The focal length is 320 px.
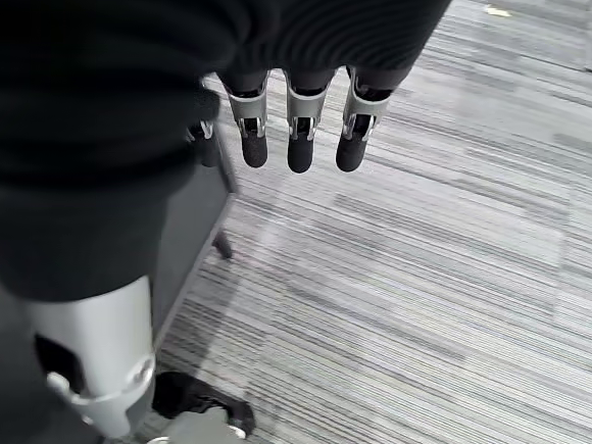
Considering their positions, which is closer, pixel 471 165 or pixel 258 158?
pixel 258 158

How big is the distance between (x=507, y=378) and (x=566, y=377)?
0.325 feet

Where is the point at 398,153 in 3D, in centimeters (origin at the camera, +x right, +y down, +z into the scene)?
(21.6, -14.4, 70.9)

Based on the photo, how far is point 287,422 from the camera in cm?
49.4

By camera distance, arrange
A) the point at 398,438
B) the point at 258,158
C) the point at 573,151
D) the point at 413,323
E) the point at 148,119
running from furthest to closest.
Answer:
the point at 573,151 → the point at 413,323 → the point at 398,438 → the point at 258,158 → the point at 148,119

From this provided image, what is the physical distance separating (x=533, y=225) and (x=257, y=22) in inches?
29.48

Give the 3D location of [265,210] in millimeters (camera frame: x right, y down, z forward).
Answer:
(-61, -23, 647)

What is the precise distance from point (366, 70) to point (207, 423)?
46.1cm

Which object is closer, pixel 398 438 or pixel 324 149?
pixel 398 438

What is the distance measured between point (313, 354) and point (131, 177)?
0.533 metres

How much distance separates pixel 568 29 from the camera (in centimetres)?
87.0

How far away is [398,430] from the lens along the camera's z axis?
50.7 centimetres

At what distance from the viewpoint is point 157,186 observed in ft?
0.228

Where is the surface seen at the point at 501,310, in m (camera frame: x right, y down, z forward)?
(0.362, 0.158, 0.588)

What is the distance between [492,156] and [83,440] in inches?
32.28

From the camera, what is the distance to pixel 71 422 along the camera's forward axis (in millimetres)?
261

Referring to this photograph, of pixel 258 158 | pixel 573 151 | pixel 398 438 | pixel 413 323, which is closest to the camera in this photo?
pixel 258 158

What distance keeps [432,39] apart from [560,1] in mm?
396

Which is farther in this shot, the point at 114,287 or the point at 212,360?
the point at 212,360

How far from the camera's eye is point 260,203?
653mm

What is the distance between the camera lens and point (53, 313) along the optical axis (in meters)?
0.075

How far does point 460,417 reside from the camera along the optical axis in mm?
519

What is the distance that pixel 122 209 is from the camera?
0.070m
